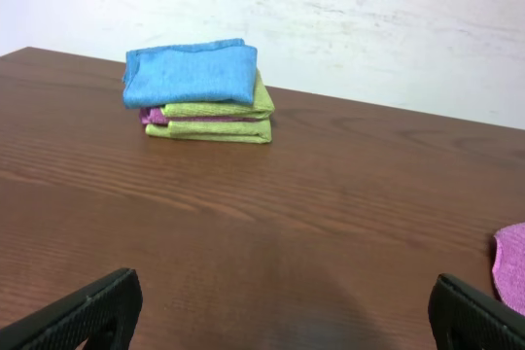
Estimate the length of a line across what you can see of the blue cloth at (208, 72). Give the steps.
Physical size ≈ 17.2 cm
Edges: (123, 76), (255, 70)
Size in the image = √((255 - 123)² + (76 - 70)²) = 132 px
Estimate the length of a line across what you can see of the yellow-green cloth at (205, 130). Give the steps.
Physical size ≈ 16.3 cm
Edges: (146, 130), (270, 130)
Size in the image = 270 - 146 = 124 px
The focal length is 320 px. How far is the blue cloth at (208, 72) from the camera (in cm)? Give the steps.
Depth = focal length · physical size / size in the image = 320 · 17.2 / 132 = 41.7 cm
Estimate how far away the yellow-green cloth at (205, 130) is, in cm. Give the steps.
Depth = focal length · physical size / size in the image = 320 · 16.3 / 124 = 42.1 cm
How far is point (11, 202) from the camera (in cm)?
30.7
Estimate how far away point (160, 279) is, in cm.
26.4
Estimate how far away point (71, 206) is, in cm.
31.4
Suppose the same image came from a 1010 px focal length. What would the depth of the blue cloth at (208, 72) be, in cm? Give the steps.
Depth = focal length · physical size / size in the image = 1010 · 17.2 / 132 = 131.6 cm
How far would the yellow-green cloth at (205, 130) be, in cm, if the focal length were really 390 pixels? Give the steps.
Depth = focal length · physical size / size in the image = 390 · 16.3 / 124 = 51.3 cm
